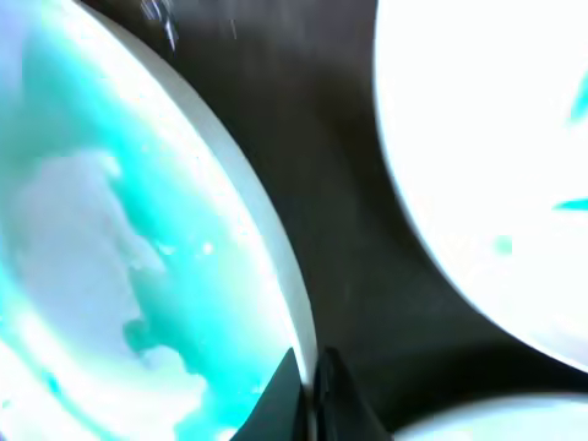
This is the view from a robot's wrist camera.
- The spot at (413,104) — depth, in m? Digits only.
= 0.109
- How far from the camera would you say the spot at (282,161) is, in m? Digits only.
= 0.140
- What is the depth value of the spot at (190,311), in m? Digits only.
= 0.128
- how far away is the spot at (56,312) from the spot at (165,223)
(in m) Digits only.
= 0.060
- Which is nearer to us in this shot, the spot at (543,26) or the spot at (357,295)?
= spot at (543,26)
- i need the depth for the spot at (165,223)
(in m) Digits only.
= 0.125
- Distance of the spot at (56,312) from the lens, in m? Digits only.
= 0.146
